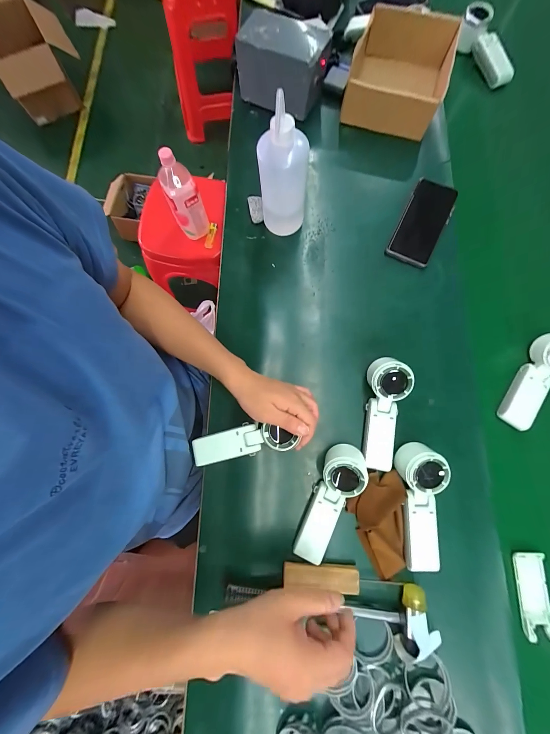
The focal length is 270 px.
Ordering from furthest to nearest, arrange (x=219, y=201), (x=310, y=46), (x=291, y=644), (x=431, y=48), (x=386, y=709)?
(x=219, y=201), (x=431, y=48), (x=310, y=46), (x=386, y=709), (x=291, y=644)

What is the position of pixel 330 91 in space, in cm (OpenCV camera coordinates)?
(11.6, -57.2, 55.6)

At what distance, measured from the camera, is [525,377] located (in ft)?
1.398

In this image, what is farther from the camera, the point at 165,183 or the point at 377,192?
the point at 165,183

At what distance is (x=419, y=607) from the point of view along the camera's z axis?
35.2 centimetres

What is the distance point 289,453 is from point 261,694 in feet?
1.025

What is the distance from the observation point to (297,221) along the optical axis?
1.566 feet

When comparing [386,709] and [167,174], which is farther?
[167,174]

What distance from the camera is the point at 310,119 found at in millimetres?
605

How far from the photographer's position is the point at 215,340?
410 millimetres

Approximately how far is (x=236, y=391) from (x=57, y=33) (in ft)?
7.591

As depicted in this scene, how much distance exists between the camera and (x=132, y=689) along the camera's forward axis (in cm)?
27.9

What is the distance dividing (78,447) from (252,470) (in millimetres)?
247

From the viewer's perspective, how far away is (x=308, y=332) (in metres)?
0.461

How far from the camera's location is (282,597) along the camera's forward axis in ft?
0.968

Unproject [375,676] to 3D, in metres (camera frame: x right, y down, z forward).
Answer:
(0.131, 0.404, 0.350)

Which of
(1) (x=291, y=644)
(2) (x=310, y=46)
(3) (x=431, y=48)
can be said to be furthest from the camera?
(3) (x=431, y=48)

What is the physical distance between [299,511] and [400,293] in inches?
15.43

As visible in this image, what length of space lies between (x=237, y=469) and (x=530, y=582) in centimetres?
44.0

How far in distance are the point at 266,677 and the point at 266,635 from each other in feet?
0.116

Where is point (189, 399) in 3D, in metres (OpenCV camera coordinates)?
(-0.140, 0.054, 0.440)

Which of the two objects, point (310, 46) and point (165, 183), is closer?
point (310, 46)

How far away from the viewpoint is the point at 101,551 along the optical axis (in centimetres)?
26.4
